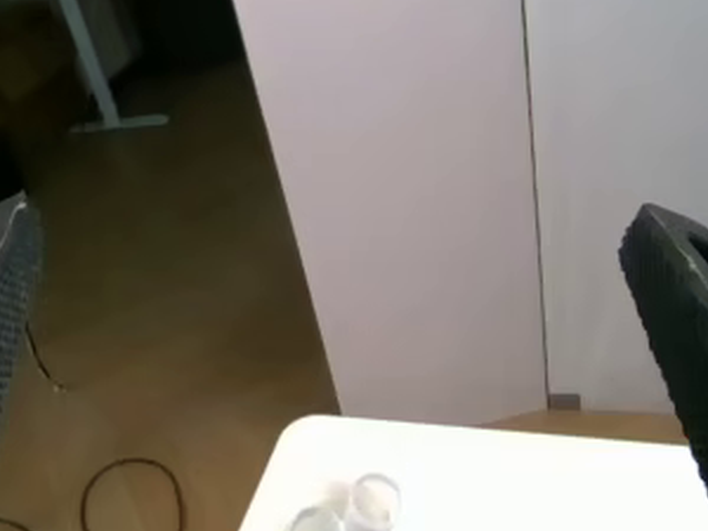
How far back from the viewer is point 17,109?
312.0cm

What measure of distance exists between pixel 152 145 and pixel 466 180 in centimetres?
208.9

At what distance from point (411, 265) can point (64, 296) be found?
139.9cm

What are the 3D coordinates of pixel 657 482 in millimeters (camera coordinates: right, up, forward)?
(204, -148, 549)

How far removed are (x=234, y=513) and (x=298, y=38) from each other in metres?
0.959

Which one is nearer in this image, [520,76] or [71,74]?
[520,76]

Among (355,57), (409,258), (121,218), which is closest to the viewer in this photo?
(355,57)

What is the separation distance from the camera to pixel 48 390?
1.960 metres

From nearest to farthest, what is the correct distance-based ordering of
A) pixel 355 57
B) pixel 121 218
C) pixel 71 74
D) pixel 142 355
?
1. pixel 355 57
2. pixel 142 355
3. pixel 121 218
4. pixel 71 74

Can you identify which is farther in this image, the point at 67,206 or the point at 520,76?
the point at 67,206

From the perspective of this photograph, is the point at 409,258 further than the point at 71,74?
No

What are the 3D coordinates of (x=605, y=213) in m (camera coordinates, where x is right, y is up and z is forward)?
(0.404, 0.085, 1.301)

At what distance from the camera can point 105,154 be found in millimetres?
3103

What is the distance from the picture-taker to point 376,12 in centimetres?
109.5

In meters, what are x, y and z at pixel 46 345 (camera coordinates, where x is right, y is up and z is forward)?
(-0.896, -0.234, 2.131)

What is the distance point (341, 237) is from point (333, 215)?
0.043m

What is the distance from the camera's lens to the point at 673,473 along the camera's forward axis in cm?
55.2

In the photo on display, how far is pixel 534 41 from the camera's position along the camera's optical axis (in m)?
1.141

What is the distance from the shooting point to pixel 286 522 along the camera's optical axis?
46.1 centimetres

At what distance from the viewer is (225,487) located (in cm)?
160.9

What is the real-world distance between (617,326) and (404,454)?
93.6 cm

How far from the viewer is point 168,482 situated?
163.9 centimetres

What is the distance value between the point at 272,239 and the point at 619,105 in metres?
1.332
